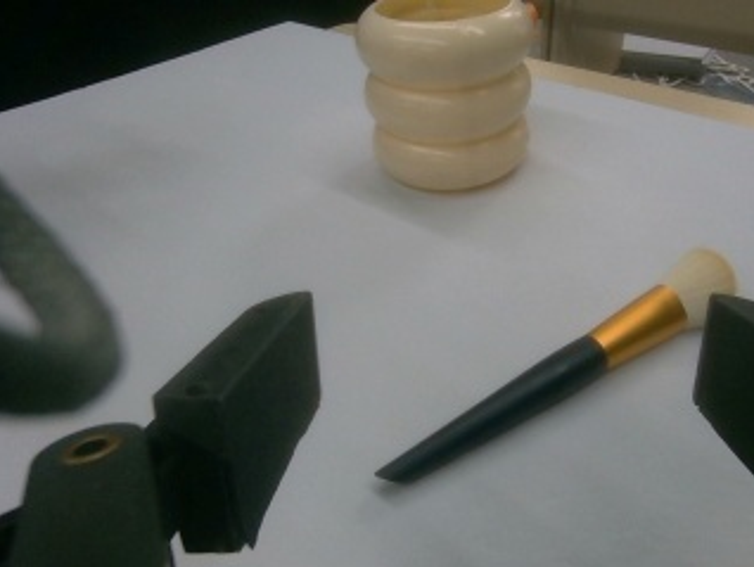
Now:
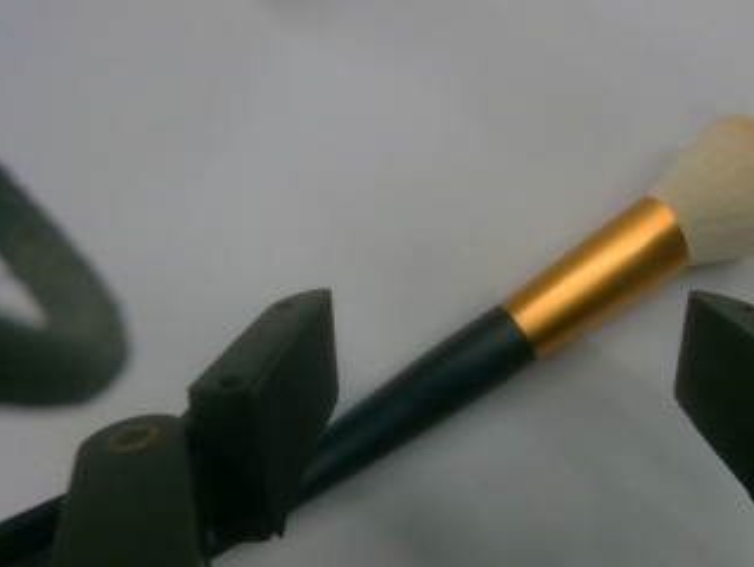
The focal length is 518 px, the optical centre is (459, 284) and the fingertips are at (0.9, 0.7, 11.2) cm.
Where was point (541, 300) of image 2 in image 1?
[610, 331]
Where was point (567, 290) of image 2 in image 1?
[624, 327]
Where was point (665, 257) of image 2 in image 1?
[675, 315]
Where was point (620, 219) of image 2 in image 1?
[646, 295]
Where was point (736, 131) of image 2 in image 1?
[702, 254]
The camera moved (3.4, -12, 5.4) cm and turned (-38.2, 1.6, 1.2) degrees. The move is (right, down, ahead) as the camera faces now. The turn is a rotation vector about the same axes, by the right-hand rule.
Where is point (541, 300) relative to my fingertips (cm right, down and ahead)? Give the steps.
In image 1: (610, 331)
Lens distortion: small
With the camera's turn undone = (610, 331) rotated by (38.2, -1.6, -1.2) degrees = (618, -55)
Parallax in y = -55 − 300 = -355 px
Pixels from centre = -55 − 284 = -339 px
Depth = (focal length × move down − pixels from centre × move ahead) ÷ parallax = (518 × (-12) − (-339) × 5.4) ÷ (-355) = (-6216 − (-1830.6)) ÷ (-355) = -4385.4 ÷ (-355) = 12.4 cm
Right of the camera = (x − centre x) × depth ÷ focal length = (541 − 459) × 12.4 ÷ 518 = 2.0 cm
Down from the camera = (y − centre y) × depth ÷ focal length = (300 − 284) × 12.4 ÷ 518 = 0.4 cm
Offset = (right, down, depth) − fingertips = (2.0, 0.4, 12.4) − (0.9, 0.7, 11.2) = (1.1, -0.3, 1.2) cm
Between the fingers? maybe
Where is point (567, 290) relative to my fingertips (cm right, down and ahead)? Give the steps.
In image 1: (624, 327)
Lens distortion: small
With the camera's turn undone = (624, 327) rotated by (38.2, -1.6, -1.2) degrees = (635, -61)
Parallax in y = -61 − 290 = -351 px
Pixels from centre = -61 − 284 = -345 px
Depth = (focal length × move down − pixels from centre × move ahead) ÷ parallax = (518 × (-12) − (-345) × 5.4) ÷ (-351) = (-6216 − (-1863)) ÷ (-351) = -4353 ÷ (-351) = 12.4 cm
Right of the camera = (x − centre x) × depth ÷ focal length = (567 − 459) × 12.4 ÷ 518 = 2.6 cm
Down from the camera = (y − centre y) × depth ÷ focal length = (290 − 284) × 12.4 ÷ 518 = 0.1 cm
Offset = (right, down, depth) − fingertips = (2.6, 0.1, 12.4) − (0.9, 0.7, 11.2) = (1.7, -0.6, 1.2) cm
Between the fingers? maybe
